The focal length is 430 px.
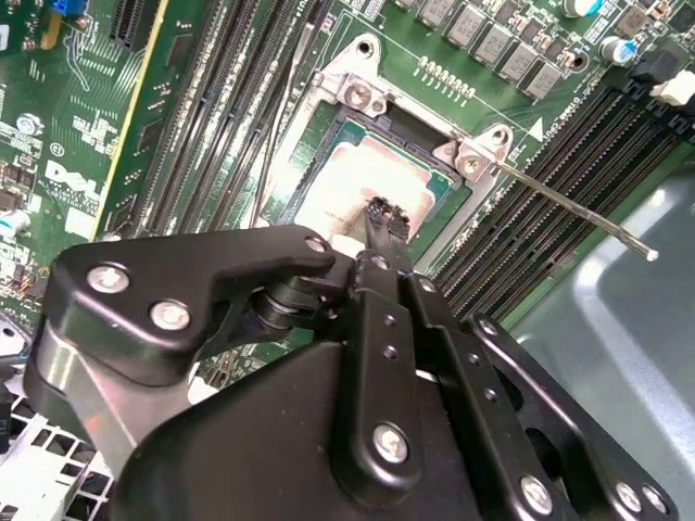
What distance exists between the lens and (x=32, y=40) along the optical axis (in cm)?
12.4

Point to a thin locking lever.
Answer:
[576, 212]

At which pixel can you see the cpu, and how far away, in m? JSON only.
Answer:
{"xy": [353, 179], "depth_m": 0.155}

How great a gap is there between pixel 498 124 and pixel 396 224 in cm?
5.0

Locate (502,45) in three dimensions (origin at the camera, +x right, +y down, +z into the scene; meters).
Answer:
(0.048, -0.066, 0.131)

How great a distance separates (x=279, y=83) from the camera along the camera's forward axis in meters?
0.14

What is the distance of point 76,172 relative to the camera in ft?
0.54

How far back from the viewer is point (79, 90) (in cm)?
14.9

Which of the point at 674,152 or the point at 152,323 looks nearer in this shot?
the point at 152,323

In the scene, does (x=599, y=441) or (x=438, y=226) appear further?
(x=438, y=226)

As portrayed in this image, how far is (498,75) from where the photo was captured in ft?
0.46

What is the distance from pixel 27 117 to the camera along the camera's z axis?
0.502 feet

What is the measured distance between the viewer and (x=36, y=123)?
15.4cm

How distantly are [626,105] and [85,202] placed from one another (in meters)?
0.20

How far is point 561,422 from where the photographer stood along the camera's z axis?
0.10m

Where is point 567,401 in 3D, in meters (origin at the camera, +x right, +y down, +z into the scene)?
(0.054, 0.035, 0.103)

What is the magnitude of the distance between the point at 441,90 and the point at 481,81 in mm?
13

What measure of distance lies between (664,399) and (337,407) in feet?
0.37
